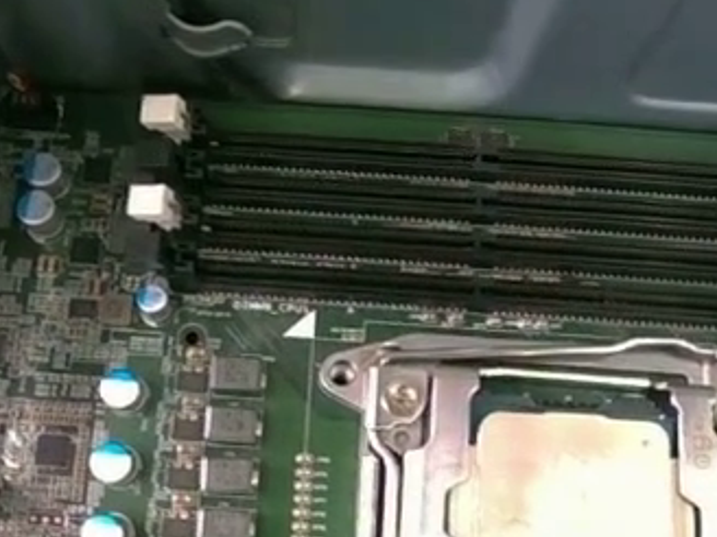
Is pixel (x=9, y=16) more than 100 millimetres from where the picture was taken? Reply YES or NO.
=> YES
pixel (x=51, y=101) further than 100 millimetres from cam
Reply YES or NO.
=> YES
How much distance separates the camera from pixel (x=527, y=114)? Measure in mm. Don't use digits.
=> two hundred six millimetres
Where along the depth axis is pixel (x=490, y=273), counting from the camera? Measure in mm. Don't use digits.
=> one hundred ninety-one millimetres
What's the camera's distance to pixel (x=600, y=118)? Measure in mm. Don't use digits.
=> two hundred seven millimetres
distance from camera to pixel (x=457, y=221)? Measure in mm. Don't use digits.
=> one hundred ninety-four millimetres
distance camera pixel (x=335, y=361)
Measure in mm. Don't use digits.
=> one hundred eighty-two millimetres
